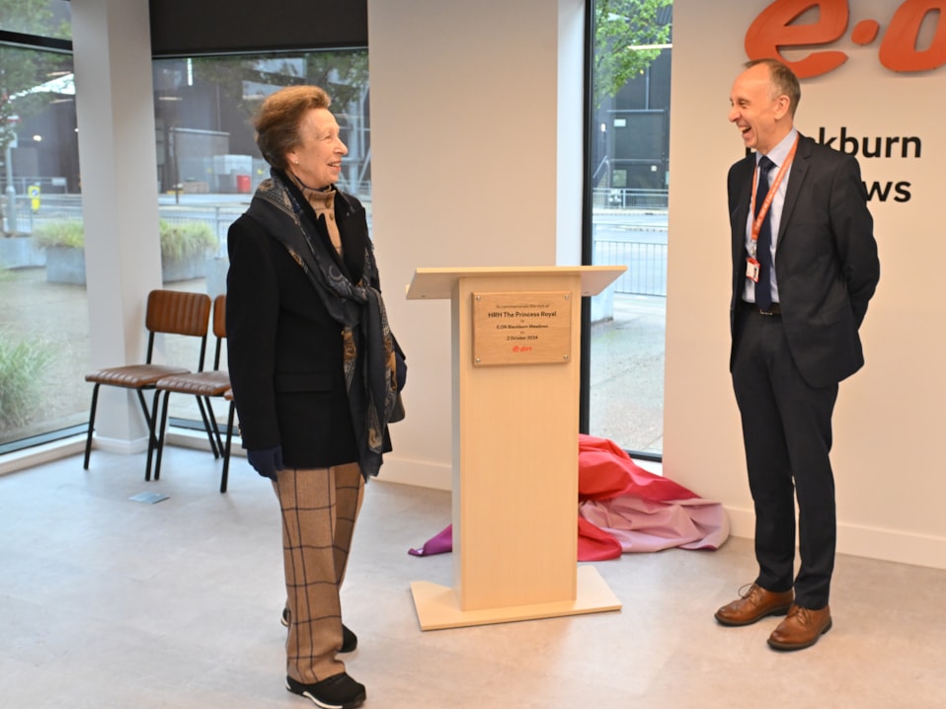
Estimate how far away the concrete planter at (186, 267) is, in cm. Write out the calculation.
Edges: (161, 272), (204, 266)
True size ≈ 26.8 cm
Size in pixels = √((204 - 161)² + (272 - 266)²) = 43 px
Focal length ≈ 990 px
Distance from the camera = focal length · true size / size in pixels = 990 · 26.8 / 43 = 617.0 cm
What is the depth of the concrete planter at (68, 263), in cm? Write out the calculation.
Edges: (46, 266), (85, 266)
True size ≈ 23.8 cm
Size in pixels = 85 - 46 = 39 px
Distance from the camera = focal length · true size / size in pixels = 990 · 23.8 / 39 = 604.2 cm
